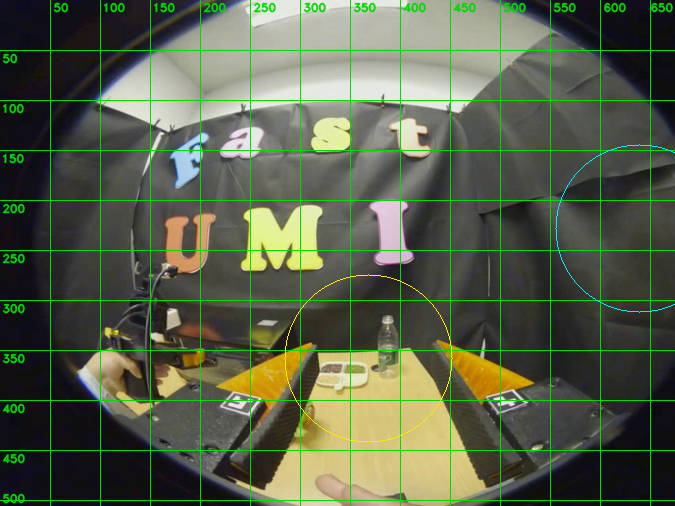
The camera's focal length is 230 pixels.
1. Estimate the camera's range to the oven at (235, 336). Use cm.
50.2 centimetres.
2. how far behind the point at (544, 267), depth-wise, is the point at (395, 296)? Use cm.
38.4 centimetres.
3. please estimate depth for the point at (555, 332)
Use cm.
41.3 centimetres.
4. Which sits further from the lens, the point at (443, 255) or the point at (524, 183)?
The point at (443, 255).
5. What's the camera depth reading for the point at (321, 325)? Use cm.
88.9 centimetres.
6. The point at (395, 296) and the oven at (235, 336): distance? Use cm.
63.1 centimetres.
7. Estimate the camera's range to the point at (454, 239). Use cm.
88.4 centimetres.
